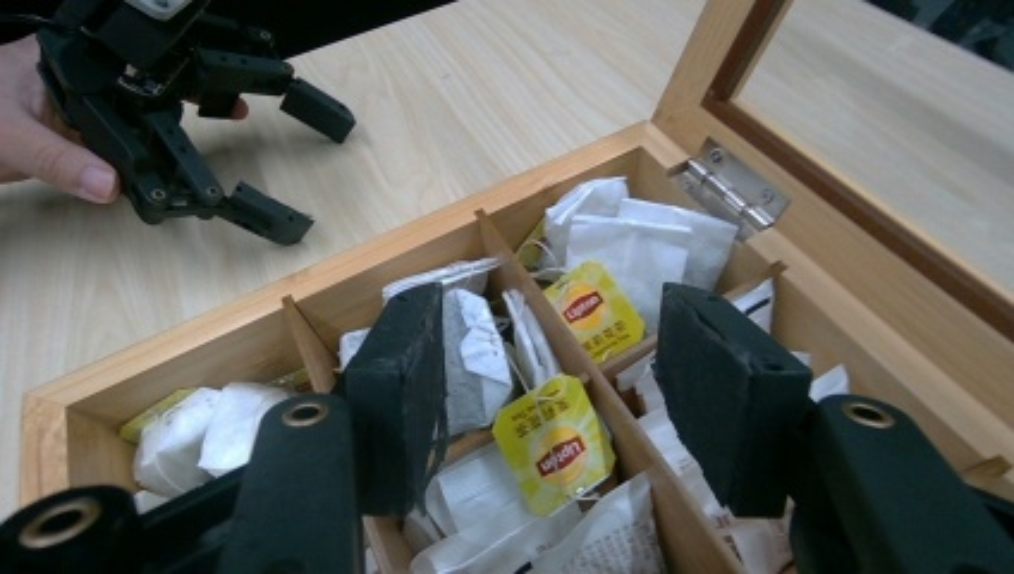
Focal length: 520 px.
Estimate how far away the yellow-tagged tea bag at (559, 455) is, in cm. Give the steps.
True size ≈ 3.1 cm
Edges: (528, 393), (578, 493)
Size in pixels = √((578 - 528)² + (493 - 393)²) = 112 px
Depth = focal length × true size / size in pixels = 520 × 3.1 / 112 = 14.4 cm
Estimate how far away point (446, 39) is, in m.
0.39
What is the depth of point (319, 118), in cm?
31.1
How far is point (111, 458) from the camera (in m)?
0.16
